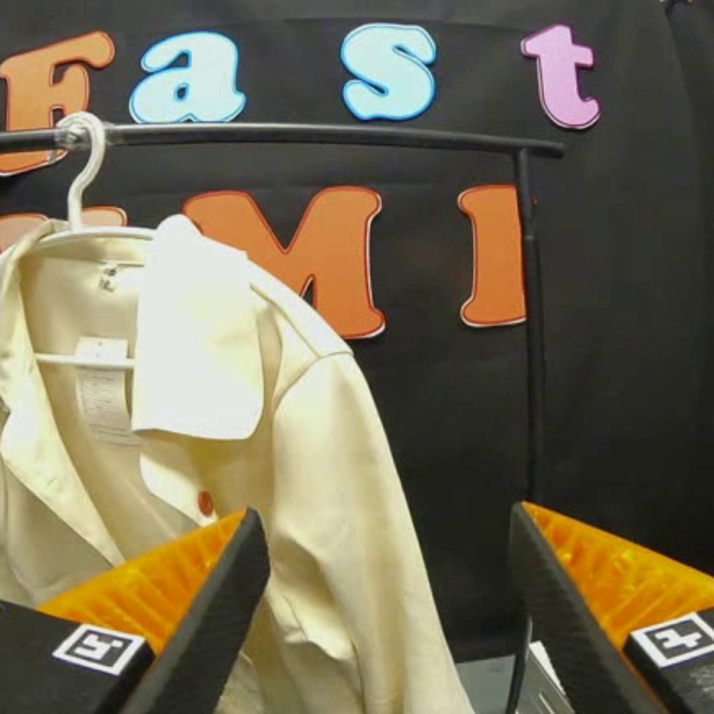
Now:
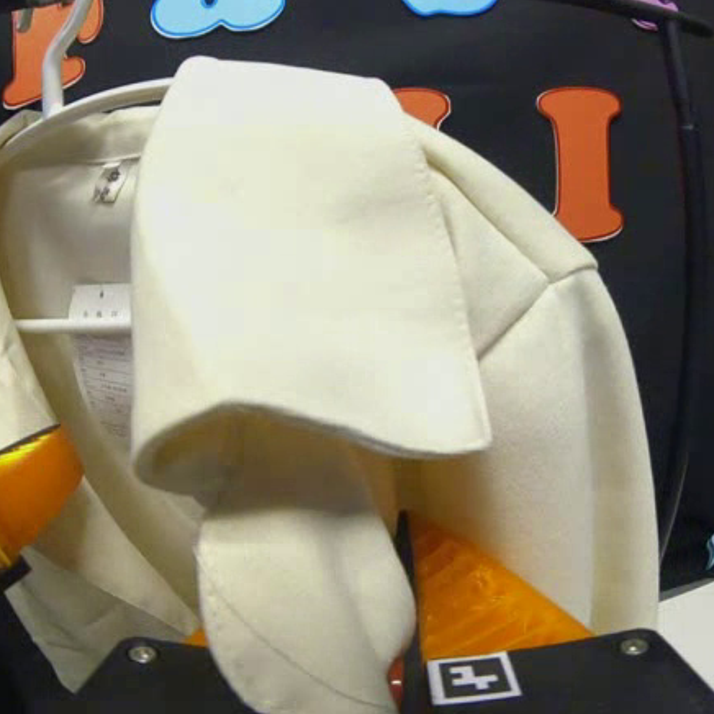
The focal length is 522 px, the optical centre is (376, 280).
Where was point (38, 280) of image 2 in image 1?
[54, 330]
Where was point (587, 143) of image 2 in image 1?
[502, 236]
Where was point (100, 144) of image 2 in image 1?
[104, 251]
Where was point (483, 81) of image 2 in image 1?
[412, 181]
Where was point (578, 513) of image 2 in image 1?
[348, 474]
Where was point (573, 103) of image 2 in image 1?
[491, 201]
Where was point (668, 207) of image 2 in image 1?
[576, 286]
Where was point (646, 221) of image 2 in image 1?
[553, 300]
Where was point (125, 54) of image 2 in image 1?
hidden
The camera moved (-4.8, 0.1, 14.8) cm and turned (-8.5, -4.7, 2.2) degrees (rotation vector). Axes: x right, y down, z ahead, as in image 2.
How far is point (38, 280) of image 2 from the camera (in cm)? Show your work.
Match in image 1: (54, 330)
Lens distortion: too large to triangulate
Depth by eye ≈ 22.2 cm
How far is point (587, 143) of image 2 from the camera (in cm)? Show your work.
Match in image 1: (502, 236)
Lens distortion: too large to triangulate
Depth by eye ≈ 88.4 cm
